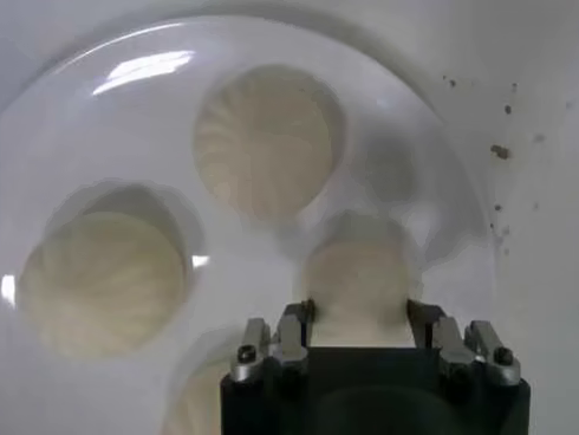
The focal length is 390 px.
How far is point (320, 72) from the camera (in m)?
0.23
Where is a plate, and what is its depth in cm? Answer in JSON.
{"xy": [91, 137], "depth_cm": 21.8}
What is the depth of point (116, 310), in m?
0.22
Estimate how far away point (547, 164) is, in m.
0.27
